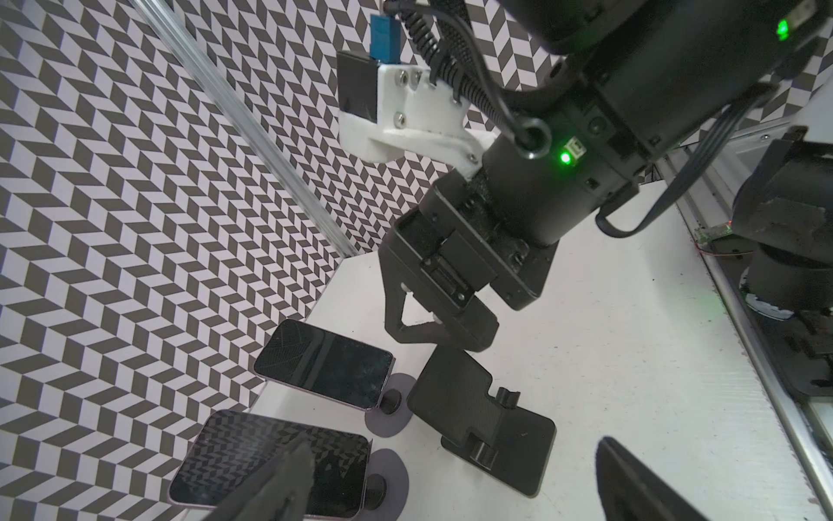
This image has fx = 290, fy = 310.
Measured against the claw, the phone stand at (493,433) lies right.
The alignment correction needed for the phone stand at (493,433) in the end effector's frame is 2 inches to the right and 6 inches down.
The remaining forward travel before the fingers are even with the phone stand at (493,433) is 5 inches.
